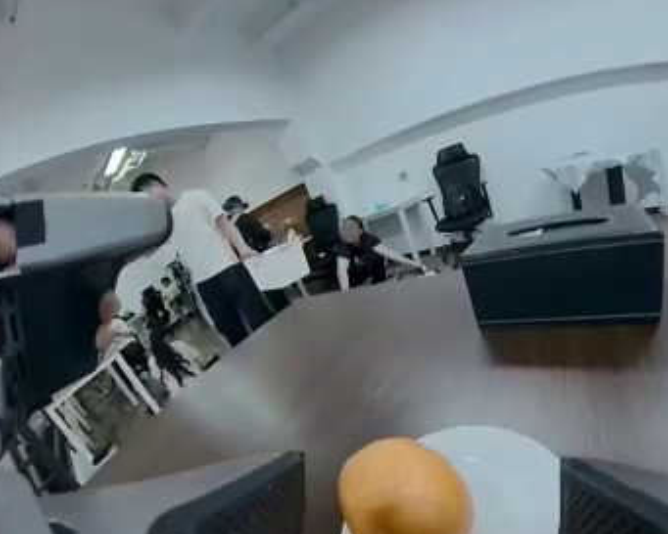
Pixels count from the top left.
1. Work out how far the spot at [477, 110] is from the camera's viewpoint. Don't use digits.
Two hundred eighty-four centimetres
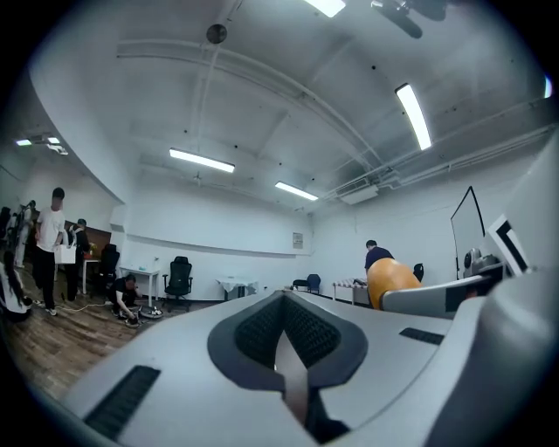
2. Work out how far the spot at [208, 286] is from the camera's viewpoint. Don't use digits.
Three hundred thirteen centimetres
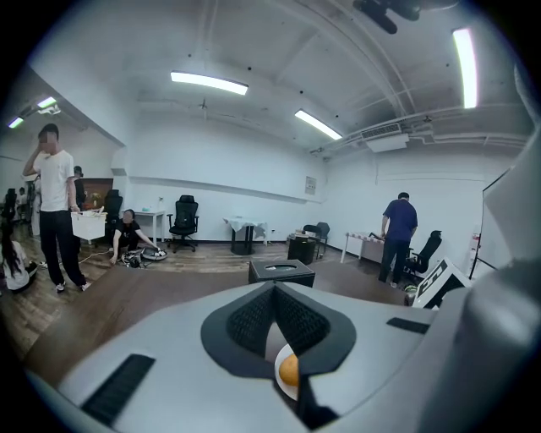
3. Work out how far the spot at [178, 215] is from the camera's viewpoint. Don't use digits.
Two hundred sixty-one centimetres
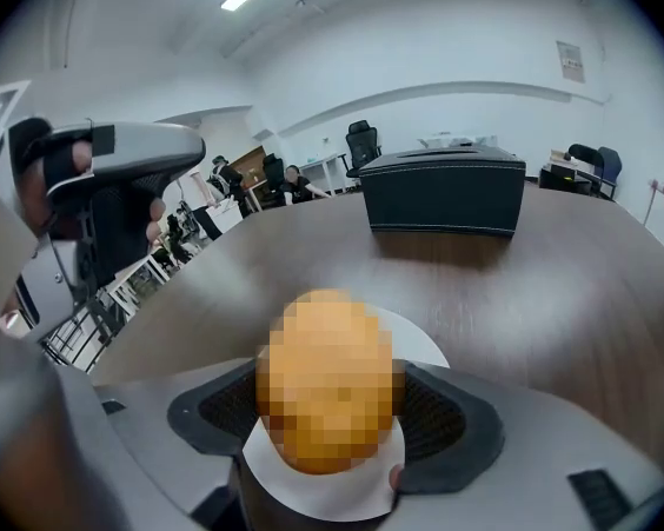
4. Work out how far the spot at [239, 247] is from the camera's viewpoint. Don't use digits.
Forty-five centimetres
